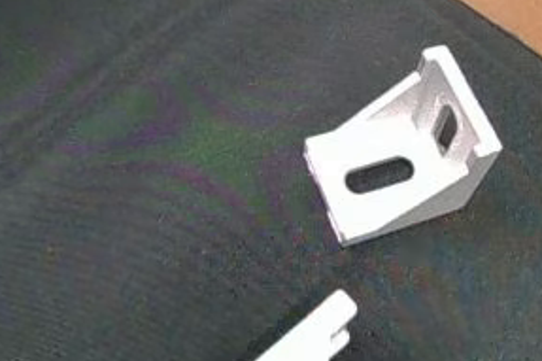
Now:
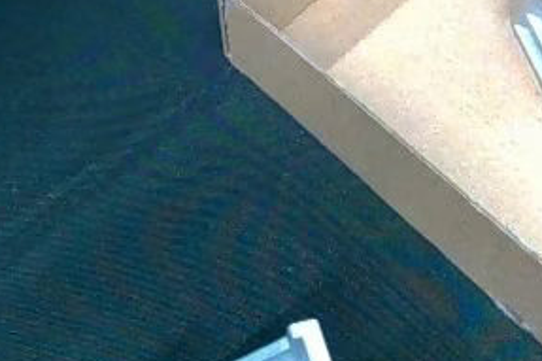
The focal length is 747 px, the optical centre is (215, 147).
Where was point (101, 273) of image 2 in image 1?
[235, 65]
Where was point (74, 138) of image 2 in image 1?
out of view
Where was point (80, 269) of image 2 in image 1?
[216, 63]
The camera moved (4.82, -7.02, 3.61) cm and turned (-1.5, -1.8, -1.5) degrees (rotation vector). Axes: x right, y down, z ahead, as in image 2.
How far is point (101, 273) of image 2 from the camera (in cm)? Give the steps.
Same point in image 1: (235, 65)
Lens distortion: small
Without the rotation = (235, 65) rotated by (1.5, 1.8, 1.5) degrees = (261, 46)
Shift in y = 46 - 273 = -227 px
Pixels from centre = 46 - 147 = -101 px
Depth = (focal length · move down - pixels from centre · move ahead) / shift = (747 · (-7.02) - (-101) · 3.61) / (-227) = (-5243.94 - (-364.61)) / (-227) = -4879.33 / (-227) = 21.5 cm
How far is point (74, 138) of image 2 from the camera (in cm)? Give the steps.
Same point in image 1: out of view, so can't triangulate
Depth by eye ≈ 23.4 cm
